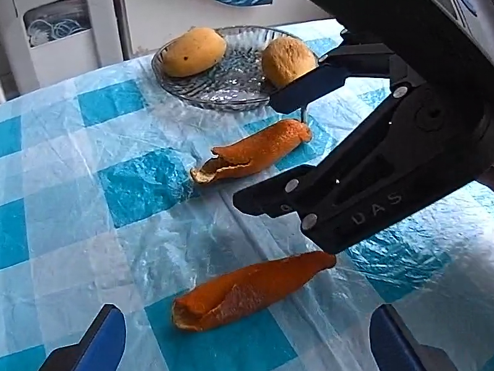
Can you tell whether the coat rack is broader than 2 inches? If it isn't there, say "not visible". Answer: not visible
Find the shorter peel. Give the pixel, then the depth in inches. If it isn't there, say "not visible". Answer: (247, 291), 6.5 inches
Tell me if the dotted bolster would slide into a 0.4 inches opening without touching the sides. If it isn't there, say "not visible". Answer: not visible
